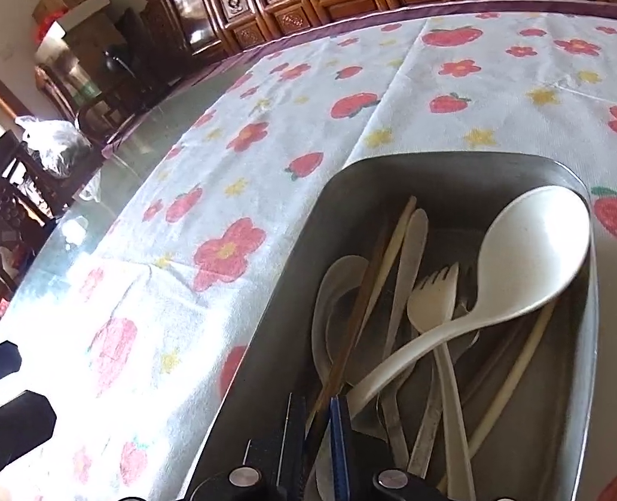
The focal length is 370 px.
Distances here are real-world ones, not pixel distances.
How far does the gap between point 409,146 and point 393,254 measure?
129mm

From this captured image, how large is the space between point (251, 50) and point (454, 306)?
147.4 cm

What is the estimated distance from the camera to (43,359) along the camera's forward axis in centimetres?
33.7

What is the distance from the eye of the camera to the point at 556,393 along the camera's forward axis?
0.392 ft

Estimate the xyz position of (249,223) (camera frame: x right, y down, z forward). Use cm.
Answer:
(-4.6, -2.2, 29.1)

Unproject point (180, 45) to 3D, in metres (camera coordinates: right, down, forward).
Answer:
(-0.606, -1.018, 1.515)

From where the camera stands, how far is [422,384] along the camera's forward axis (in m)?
0.150

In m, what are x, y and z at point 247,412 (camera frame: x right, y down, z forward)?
(-0.024, 0.062, 0.132)

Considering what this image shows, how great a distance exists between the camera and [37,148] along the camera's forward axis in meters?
1.462

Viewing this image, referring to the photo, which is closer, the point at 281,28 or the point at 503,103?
the point at 503,103

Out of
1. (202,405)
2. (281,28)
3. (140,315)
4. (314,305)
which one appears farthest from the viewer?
(281,28)

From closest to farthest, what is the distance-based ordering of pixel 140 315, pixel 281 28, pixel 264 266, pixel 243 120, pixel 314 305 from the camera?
pixel 314 305 < pixel 264 266 < pixel 140 315 < pixel 243 120 < pixel 281 28

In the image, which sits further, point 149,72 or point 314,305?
point 149,72

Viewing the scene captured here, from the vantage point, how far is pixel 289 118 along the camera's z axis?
39.2 cm

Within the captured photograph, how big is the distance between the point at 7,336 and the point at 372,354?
634mm

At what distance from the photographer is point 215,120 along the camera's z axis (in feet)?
1.681

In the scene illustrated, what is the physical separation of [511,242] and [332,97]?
30.1 centimetres

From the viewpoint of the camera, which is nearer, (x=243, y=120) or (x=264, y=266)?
(x=264, y=266)

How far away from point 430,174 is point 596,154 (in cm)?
13.7

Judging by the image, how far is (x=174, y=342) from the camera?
0.795 feet

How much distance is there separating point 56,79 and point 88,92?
0.208 metres

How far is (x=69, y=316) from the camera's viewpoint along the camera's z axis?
0.362 meters

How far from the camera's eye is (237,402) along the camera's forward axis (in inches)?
5.08
